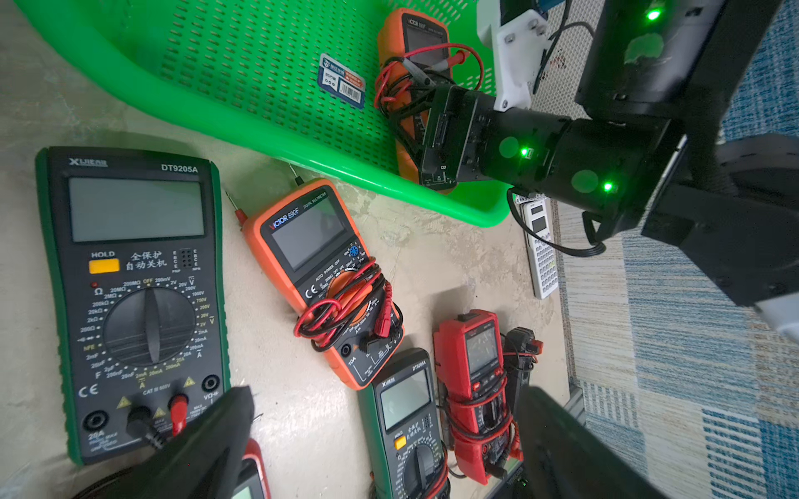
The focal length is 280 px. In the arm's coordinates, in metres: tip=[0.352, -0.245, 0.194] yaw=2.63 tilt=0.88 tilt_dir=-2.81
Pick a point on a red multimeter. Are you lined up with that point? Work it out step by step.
Red multimeter: at (303, 238)
Spot straight below the gripper: (254, 333)
Offset right in the image ≈ 0.020 m
Offset up in the image ≈ 0.070 m
Image right, in the arm's axes = (cos(yaw), sin(yaw)) = (cos(2.63), sin(2.63)) = (-0.872, 0.490)
Image up, in the arm's axes = (-sin(yaw), cos(yaw)) = (-0.490, -0.872)
Move = offset right × image right + offset up × image up = 0.020 × (-0.872, 0.490) + 0.070 × (-0.490, -0.872) = (-0.052, -0.051) m
New position = tip + move = (0.352, -0.245) + (-0.052, -0.051) = (0.300, -0.296) m
Length of the move = √((-0.052)² + (-0.051)²) = 0.073 m
Lined up (within 0.02 m)? 0.073 ≥ 0.02, so no
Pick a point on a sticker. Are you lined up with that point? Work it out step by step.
Sticker: at (337, 80)
Spot straight below the gripper: (254, 333)
Offset right in the image ≈ 0.059 m
Offset up in the image ≈ 0.226 m
Image right, in the arm's axes = (cos(yaw), sin(yaw)) = (cos(2.63), sin(2.63)) = (-0.872, 0.490)
Image up, in the arm's axes = (-sin(yaw), cos(yaw)) = (-0.490, -0.872)
Move = offset right × image right + offset up × image up = 0.059 × (-0.872, 0.490) + 0.226 × (-0.490, -0.872) = (-0.162, -0.168) m
New position = tip + move = (0.352, -0.245) + (-0.162, -0.168) = (0.190, -0.413) m
Length of the move = √((-0.162)² + (-0.168)²) = 0.233 m
Lined up (within 0.02 m)? 0.233 ≥ 0.02, so no
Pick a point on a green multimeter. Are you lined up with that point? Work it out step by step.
Green multimeter: at (129, 206)
Spot straight below the gripper: (254, 333)
Offset right in the image ≈ -0.082 m
Offset up in the image ≈ 0.080 m
Image right, in the arm's axes = (cos(yaw), sin(yaw)) = (cos(2.63), sin(2.63)) = (-0.872, 0.490)
Image up, in the arm's axes = (-sin(yaw), cos(yaw)) = (-0.490, -0.872)
Move = offset right × image right + offset up × image up = -0.082 × (-0.872, 0.490) + 0.080 × (-0.490, -0.872) = (0.032, -0.110) m
New position = tip + move = (0.352, -0.245) + (0.032, -0.110) = (0.384, -0.355) m
Length of the move = √(0.032² + (-0.110)²) = 0.115 m
Lined up (within 0.02 m)? 0.115 ≥ 0.02, so no
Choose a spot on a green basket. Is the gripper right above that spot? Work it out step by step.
Green basket: at (214, 65)
Spot straight below the gripper: (254, 333)
Offset right in the image ≈ -0.044 m
Offset up in the image ≈ 0.193 m
Image right, in the arm's axes = (cos(yaw), sin(yaw)) = (cos(2.63), sin(2.63)) = (-0.872, 0.490)
Image up, in the arm's axes = (-sin(yaw), cos(yaw)) = (-0.490, -0.872)
Move = offset right × image right + offset up × image up = -0.044 × (-0.872, 0.490) + 0.193 × (-0.490, -0.872) = (-0.056, -0.190) m
New position = tip + move = (0.352, -0.245) + (-0.056, -0.190) = (0.296, -0.435) m
Length of the move = √((-0.056)² + (-0.190)²) = 0.198 m
Lined up (within 0.02 m)? 0.198 ≥ 0.02, so no
